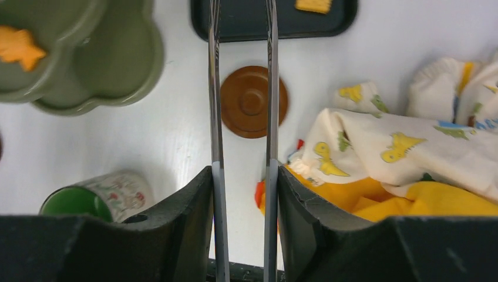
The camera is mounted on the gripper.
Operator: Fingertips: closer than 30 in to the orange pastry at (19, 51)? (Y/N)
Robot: Y
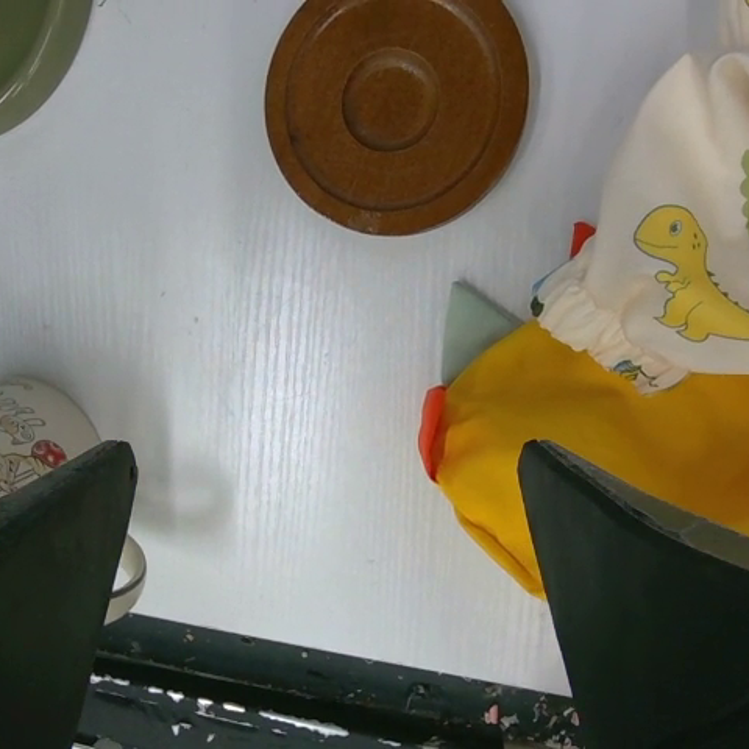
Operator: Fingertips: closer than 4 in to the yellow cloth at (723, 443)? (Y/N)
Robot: N
